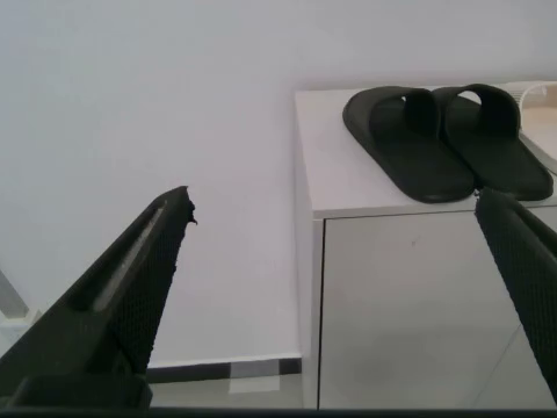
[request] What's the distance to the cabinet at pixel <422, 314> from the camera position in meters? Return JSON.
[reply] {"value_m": 0.434}
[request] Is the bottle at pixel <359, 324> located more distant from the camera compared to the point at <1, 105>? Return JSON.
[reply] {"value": null}
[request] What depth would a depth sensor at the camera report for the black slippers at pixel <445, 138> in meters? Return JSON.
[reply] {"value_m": 0.402}
